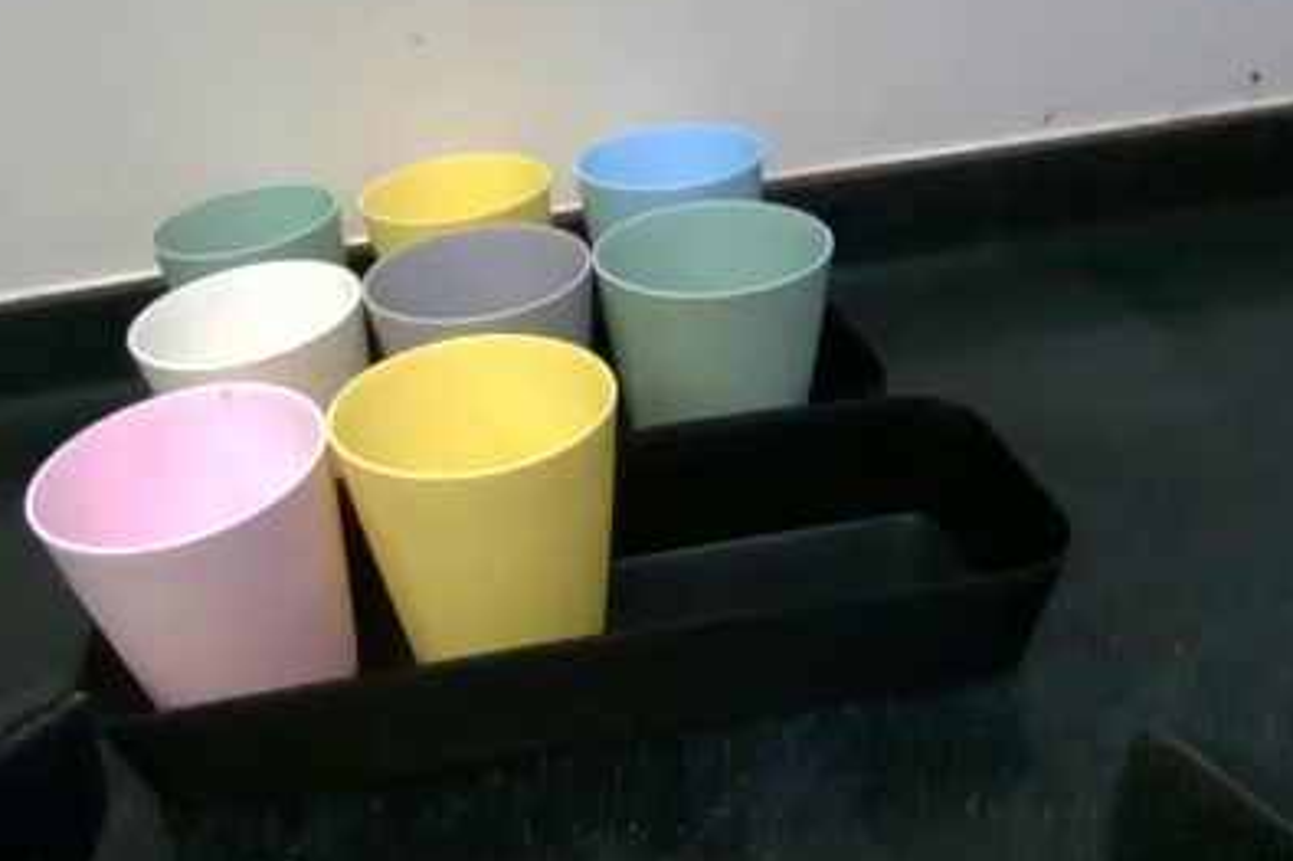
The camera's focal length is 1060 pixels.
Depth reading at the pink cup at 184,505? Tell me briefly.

Somewhere near 0.308 meters.

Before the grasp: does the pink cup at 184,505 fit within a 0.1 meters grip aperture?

yes

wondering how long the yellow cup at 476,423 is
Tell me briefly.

It's about 0.091 meters long.

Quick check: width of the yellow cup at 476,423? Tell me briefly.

Roughly 0.064 meters.

